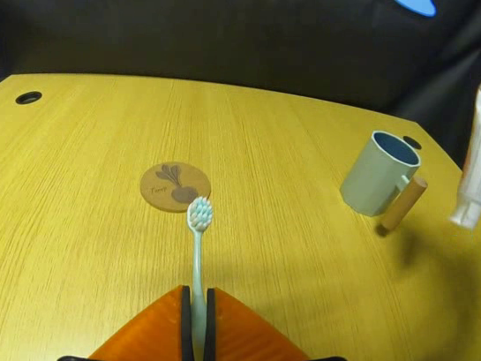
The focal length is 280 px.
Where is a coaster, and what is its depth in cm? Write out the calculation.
Pixel: (173, 183)
Opposite edges: (139, 187), (210, 187)
Span in the image = 210 - 139 = 71 px
Real span: about 8.0 cm
Distance from the camera = focal length * real span / span in the image = 280 * 8.0 / 71 = 31.5 cm
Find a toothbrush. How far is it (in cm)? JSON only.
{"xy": [200, 214], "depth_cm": 16.8}
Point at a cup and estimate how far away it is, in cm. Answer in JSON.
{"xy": [389, 161], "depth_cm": 26.0}
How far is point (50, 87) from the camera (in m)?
0.478
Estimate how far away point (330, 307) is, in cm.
21.5
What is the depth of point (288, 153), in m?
0.402
